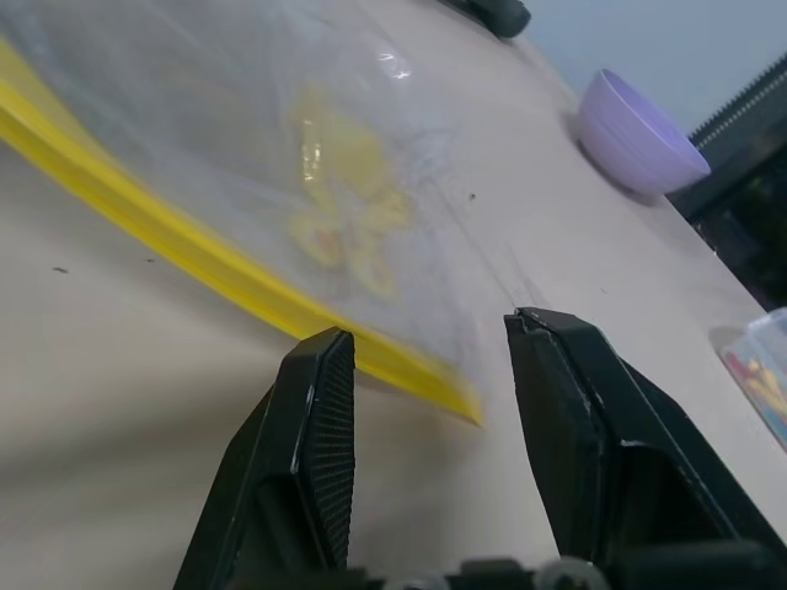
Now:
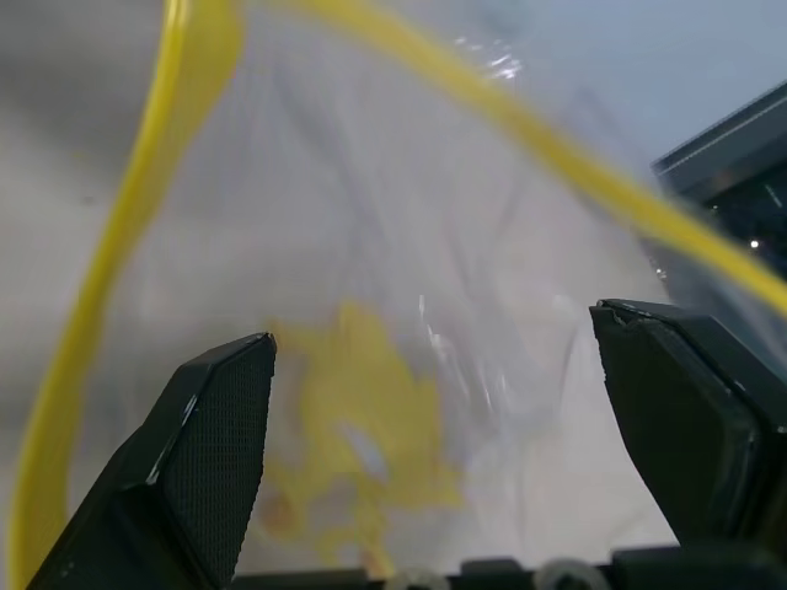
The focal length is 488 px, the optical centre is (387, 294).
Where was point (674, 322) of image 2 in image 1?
on the gripper
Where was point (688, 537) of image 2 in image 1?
on the gripper
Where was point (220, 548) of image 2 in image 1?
on the gripper
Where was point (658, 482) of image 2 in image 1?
on the gripper
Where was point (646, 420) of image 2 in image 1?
on the gripper
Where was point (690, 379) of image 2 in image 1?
on the gripper
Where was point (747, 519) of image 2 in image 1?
on the gripper
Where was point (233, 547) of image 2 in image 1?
on the gripper
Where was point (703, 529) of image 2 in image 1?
on the gripper
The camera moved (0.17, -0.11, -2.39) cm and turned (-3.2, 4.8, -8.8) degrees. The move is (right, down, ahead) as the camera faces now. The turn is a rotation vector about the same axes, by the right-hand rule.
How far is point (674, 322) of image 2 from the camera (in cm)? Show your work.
In image 1: it moves with the camera, so can't triangulate
Estimated depth ≈ 7.7 cm
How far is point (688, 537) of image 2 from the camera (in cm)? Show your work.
In image 1: it moves with the camera, so can't triangulate
Estimated depth ≈ 6.8 cm
